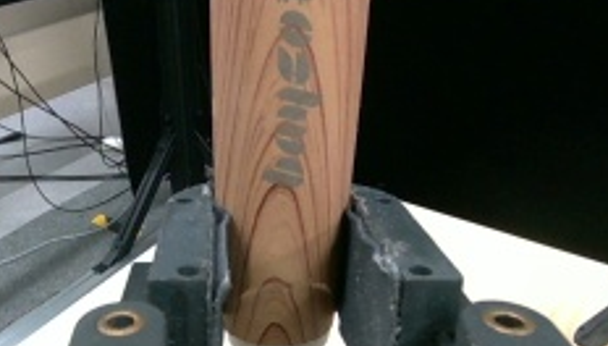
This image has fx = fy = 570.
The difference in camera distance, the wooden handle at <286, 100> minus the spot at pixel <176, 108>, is -128.7 cm.
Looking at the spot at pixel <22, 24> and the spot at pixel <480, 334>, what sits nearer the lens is the spot at pixel <480, 334>.
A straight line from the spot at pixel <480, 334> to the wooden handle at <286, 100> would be 4.2 cm long.
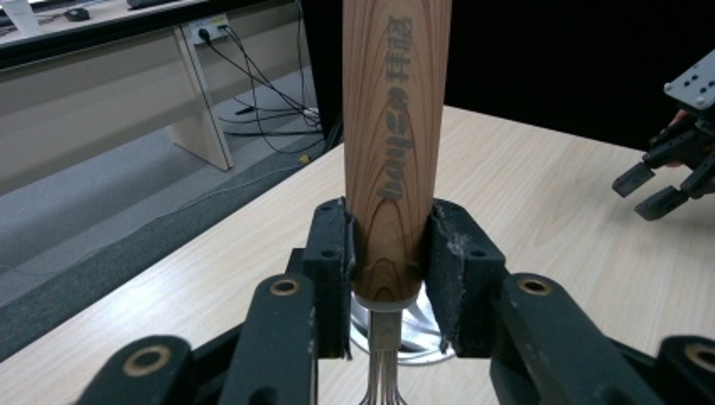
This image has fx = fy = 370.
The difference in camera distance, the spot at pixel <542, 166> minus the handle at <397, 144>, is 43.7 cm.
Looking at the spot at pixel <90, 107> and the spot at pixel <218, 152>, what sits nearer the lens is the spot at pixel <90, 107>.
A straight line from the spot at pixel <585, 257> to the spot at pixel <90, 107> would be 132.5 cm long.
